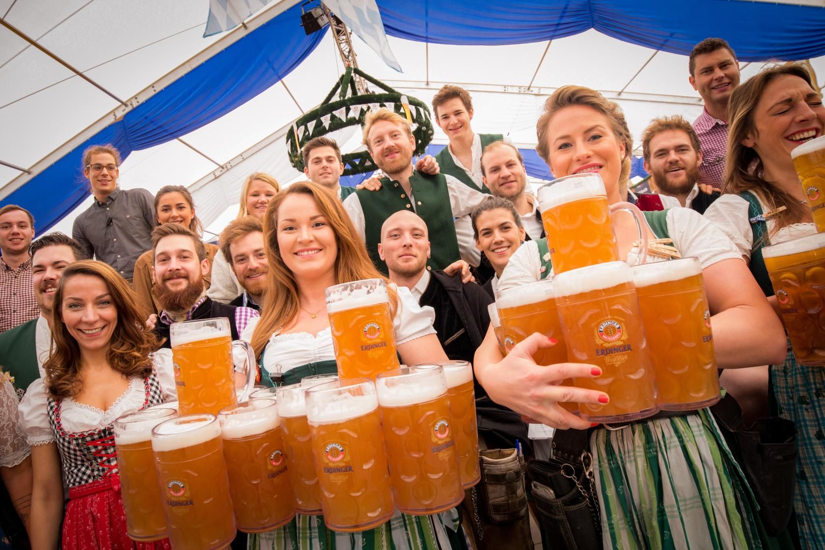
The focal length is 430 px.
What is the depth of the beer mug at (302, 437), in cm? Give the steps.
Edges: (315, 378), (301, 514)
True size ~ 30.9 cm
Apparent size = sqrt((315 - 301)**2 + (514 - 378)**2) = 137 px
Depth = focal length * true size / apparent size = 430 * 30.9 / 137 = 97.0 cm
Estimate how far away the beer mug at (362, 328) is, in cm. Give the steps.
Edges: (355, 281), (371, 379)
True size ~ 25.2 cm
Apparent size = sqrt((371 - 355)**2 + (379 - 281)**2) = 99 px
Depth = focal length * true size / apparent size = 430 * 25.2 / 99 = 109.5 cm
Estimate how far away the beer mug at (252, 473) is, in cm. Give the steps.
Edges: (244, 401), (267, 531)
True size ~ 29.6 cm
Apparent size = sqrt((267 - 244)**2 + (531 - 401)**2) = 132 px
Depth = focal length * true size / apparent size = 430 * 29.6 / 132 = 96.4 cm
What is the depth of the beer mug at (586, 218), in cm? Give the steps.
Edges: (544, 239), (643, 220)
True size ~ 19.1 cm
Apparent size = sqrt((643 - 544)**2 + (239 - 220)**2) = 101 px
Depth = focal length * true size / apparent size = 430 * 19.1 / 101 = 81.3 cm
